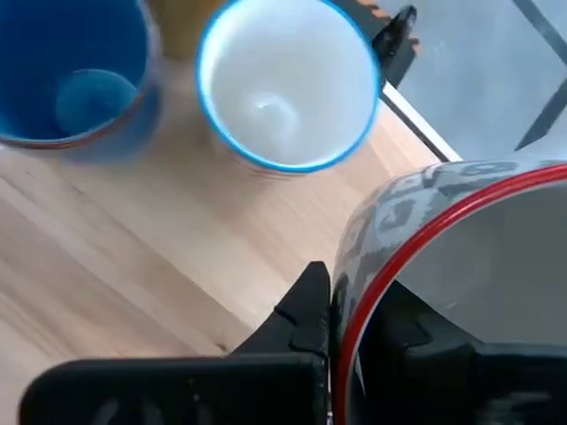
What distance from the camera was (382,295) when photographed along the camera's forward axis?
0.257ft

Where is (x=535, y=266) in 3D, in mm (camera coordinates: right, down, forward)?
(82, 17, 119)

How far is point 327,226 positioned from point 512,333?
6.55 inches

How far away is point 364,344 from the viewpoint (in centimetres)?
7.6

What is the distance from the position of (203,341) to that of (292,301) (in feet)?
0.806

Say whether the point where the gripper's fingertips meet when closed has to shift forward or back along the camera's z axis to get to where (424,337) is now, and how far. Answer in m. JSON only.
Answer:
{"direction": "back", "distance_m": 0.045}

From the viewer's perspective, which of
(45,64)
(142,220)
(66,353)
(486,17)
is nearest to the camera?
(45,64)

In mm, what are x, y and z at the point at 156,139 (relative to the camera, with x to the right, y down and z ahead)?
(-84, -48, 259)

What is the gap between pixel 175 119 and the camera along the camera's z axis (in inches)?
10.34

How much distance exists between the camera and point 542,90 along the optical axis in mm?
1444

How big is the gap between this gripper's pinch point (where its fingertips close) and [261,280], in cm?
16.7

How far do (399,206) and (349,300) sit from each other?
3.2 centimetres

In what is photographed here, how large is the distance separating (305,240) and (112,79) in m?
0.166

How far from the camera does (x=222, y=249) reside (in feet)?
0.869

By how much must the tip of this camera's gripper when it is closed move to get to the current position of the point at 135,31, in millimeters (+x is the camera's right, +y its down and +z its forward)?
(-85, -103, 72)

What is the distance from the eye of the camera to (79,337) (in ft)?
0.925

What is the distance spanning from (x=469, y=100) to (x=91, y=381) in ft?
5.118

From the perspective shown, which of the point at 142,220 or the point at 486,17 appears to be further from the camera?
the point at 486,17

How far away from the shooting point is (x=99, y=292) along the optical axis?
0.941 feet

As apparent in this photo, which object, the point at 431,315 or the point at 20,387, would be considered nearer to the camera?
the point at 431,315

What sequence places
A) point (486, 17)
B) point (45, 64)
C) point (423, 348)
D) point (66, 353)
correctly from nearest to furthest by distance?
point (423, 348)
point (45, 64)
point (66, 353)
point (486, 17)

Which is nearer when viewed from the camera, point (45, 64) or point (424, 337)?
point (424, 337)

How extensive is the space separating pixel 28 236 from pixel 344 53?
0.815 ft

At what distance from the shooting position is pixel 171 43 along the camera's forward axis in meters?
0.262

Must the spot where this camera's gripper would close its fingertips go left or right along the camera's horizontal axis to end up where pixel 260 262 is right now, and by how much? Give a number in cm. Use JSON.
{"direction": "left", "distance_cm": 3.2}

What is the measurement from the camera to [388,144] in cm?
29.9

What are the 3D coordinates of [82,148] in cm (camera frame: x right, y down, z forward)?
(-8.2, -2.6, 16.0)
